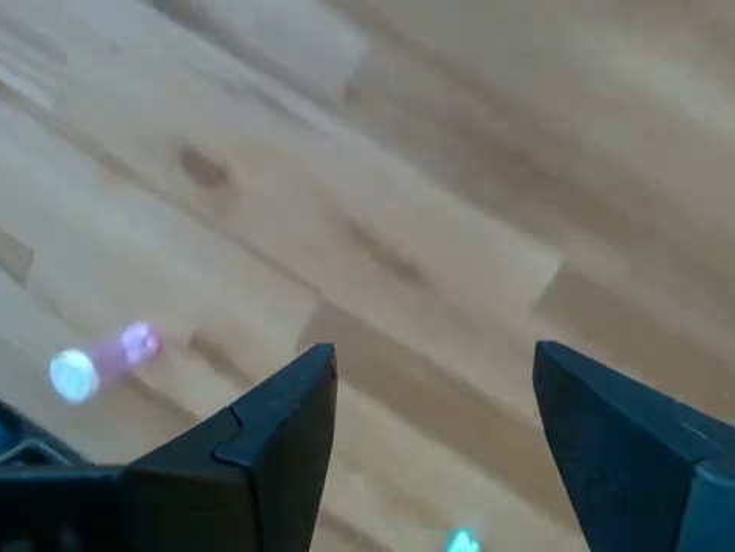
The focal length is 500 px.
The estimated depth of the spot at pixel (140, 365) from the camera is 13.5 inches.
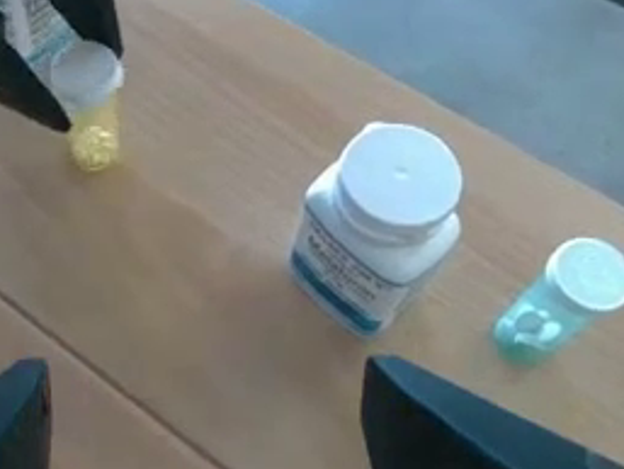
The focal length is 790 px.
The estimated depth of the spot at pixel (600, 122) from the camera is 66.8 inches.
